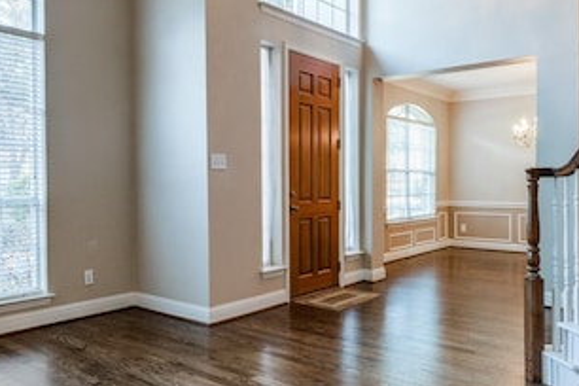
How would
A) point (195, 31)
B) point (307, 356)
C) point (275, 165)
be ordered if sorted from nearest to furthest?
1. point (307, 356)
2. point (195, 31)
3. point (275, 165)

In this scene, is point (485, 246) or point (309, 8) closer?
point (309, 8)

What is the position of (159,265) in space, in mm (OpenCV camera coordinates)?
(-1159, 638, 4508)

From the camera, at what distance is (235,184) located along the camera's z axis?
4.42 meters

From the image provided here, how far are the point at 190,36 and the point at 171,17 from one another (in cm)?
31

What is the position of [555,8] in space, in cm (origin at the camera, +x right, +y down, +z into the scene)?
(239, -168, 488)

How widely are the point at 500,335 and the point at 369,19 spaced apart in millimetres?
3761

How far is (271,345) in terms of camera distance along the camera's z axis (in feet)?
12.1

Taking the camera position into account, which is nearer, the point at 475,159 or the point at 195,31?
the point at 195,31

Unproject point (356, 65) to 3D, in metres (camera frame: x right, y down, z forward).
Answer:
(0.74, -1.46, 5.96)

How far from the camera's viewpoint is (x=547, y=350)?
10.1 ft

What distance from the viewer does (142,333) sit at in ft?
12.7

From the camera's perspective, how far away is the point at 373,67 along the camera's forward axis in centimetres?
602

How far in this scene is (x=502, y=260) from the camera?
7823 millimetres

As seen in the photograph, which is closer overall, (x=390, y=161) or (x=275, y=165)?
(x=275, y=165)

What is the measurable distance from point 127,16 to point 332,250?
3099 millimetres

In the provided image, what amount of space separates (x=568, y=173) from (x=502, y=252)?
6.06 meters

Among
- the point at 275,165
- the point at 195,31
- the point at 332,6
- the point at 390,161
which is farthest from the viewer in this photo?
the point at 390,161

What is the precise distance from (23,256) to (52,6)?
202 cm

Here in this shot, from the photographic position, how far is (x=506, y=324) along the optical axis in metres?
4.26

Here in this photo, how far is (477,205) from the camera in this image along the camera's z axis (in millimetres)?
9061

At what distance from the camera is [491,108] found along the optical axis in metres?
8.98

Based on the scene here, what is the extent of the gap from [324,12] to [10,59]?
10.8 ft
